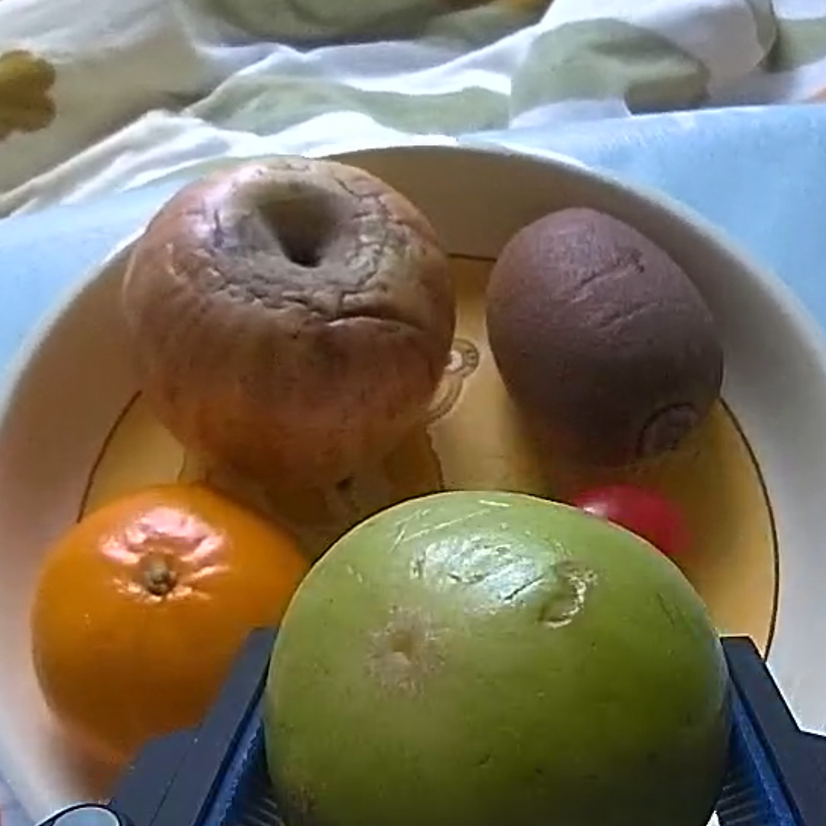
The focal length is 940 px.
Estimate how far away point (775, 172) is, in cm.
28.7
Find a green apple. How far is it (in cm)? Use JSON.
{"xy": [497, 681], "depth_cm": 8.1}
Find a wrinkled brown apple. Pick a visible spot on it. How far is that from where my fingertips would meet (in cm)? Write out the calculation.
Where the fingertips would meet: at (503, 658), depth ~ 13.1 cm
Wrinkled brown apple: at (287, 291), depth ~ 16.8 cm
Forward = object depth - fingertip depth = 16.8 - 13.1 = 3.7 cm
Right of the fingertips ~ -4.0 cm
Down from the fingertips ~ -5.7 cm
Straight-line distance = sqrt(forward**2 + right**2 + down**2) = sqrt(3.7**2 + (-4.0)**2 + (-5.7)**2) = 7.9 cm
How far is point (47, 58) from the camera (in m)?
0.53
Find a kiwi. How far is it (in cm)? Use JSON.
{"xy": [606, 346], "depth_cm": 19.7}
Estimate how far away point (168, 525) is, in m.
0.16
